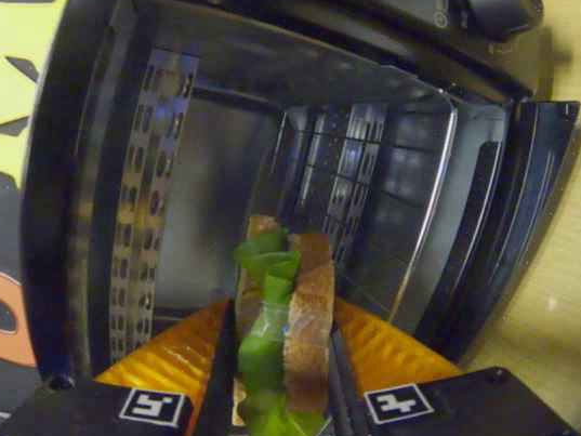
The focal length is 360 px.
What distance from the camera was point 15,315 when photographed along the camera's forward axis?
47.8cm

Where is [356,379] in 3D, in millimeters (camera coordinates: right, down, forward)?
(19, 51, 85)

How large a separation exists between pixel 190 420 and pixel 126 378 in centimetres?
2.6

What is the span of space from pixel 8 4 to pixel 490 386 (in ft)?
2.31

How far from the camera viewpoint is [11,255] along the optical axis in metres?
0.45

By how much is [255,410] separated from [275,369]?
2.1cm

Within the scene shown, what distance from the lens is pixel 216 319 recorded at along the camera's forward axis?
0.421 ft

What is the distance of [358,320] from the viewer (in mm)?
123

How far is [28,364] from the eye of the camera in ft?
1.67

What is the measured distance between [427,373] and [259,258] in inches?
3.01

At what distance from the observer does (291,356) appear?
0.11 m

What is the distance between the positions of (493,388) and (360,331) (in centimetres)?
5.6

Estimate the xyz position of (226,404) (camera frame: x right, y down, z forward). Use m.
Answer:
(-0.015, 0.055, 0.076)

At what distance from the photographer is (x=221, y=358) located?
10.0 centimetres

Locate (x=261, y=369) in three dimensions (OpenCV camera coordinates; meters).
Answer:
(-0.009, 0.059, 0.108)

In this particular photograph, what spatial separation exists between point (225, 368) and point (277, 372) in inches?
0.81

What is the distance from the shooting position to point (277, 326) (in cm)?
11.5

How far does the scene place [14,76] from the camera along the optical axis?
0.37 meters
